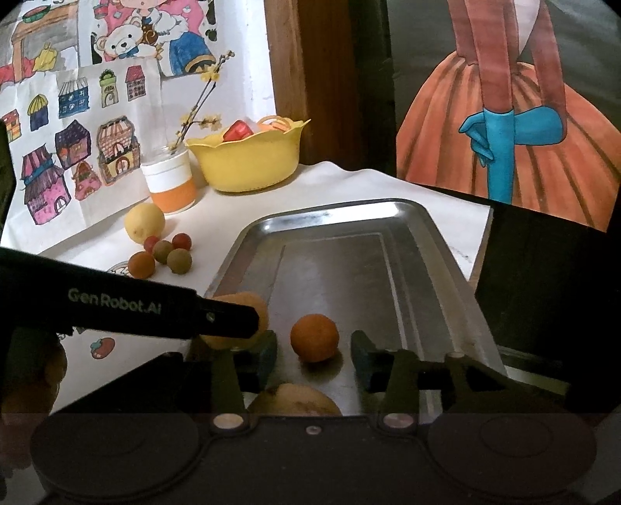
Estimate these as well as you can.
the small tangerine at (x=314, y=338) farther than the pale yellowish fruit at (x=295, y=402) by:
6.1cm
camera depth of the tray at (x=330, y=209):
32.2cm
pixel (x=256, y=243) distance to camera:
30.9cm
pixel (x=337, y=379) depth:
16.1cm
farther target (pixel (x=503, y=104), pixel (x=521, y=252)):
pixel (x=521, y=252)
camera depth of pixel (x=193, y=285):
26.0cm
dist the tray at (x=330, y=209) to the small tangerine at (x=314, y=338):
19.4cm
